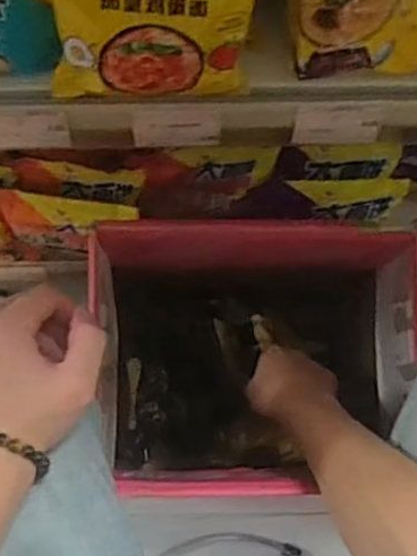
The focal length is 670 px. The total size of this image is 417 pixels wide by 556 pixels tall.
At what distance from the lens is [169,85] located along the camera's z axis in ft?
1.634

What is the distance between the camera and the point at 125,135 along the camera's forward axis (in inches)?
22.06

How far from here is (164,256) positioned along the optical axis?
0.683m

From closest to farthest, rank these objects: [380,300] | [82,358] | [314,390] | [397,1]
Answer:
[82,358] → [397,1] → [314,390] → [380,300]

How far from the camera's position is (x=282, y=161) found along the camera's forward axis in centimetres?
77.1

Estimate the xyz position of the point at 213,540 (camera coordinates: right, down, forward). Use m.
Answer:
(0.007, 0.369, 0.920)

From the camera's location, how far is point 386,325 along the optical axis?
693 millimetres

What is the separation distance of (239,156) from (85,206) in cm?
17.9

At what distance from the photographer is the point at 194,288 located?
80.3 cm

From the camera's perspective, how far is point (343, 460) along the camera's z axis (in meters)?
0.476

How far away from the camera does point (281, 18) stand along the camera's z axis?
20.71 inches

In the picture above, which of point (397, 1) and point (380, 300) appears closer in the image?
point (397, 1)

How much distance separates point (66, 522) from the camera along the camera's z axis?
421 millimetres

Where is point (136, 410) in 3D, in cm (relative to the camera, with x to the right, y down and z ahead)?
(-8.2, 15.2, 75.8)

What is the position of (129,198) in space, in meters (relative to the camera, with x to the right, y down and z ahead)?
(-0.089, -0.088, 0.760)

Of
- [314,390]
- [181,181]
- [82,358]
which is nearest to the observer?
[82,358]

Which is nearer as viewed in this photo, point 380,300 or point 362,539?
point 362,539

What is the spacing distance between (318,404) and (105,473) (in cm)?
20.7

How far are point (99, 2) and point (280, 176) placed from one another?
0.373m

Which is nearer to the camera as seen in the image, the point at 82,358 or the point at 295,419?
the point at 82,358

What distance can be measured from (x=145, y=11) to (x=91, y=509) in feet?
1.069

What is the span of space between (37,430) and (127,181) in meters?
0.405

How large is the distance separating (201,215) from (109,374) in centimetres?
25.7
